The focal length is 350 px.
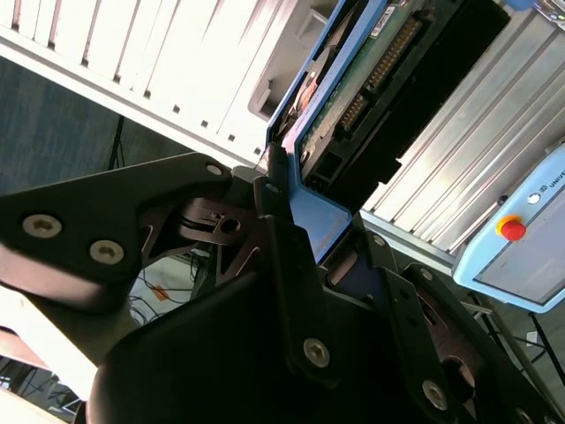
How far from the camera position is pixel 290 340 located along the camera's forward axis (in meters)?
0.067

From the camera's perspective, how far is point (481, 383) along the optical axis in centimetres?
9.1

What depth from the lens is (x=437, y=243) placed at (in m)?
0.567

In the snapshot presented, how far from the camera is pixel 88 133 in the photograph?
4.329 feet

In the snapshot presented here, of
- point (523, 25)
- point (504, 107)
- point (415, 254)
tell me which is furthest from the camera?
point (415, 254)

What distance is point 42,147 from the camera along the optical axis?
135.3 cm

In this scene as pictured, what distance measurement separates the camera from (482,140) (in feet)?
1.562

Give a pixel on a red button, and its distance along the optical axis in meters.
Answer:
(512,228), 0.483 meters

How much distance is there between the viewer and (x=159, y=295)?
5.030ft

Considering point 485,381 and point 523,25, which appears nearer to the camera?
point 485,381

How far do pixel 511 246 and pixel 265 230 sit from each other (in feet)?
1.830

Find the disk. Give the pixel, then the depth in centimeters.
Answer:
(375, 66), 11.6 centimeters

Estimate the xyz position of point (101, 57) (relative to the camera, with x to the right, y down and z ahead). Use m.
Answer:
(-0.220, -0.185, 0.421)

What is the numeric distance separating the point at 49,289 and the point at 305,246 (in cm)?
5.7

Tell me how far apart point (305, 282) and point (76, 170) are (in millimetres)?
1572

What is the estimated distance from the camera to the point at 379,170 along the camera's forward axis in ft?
0.416

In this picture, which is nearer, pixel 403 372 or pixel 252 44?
pixel 403 372

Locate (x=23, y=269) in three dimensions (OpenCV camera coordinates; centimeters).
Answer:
(-4.8, 1.1, 6.4)
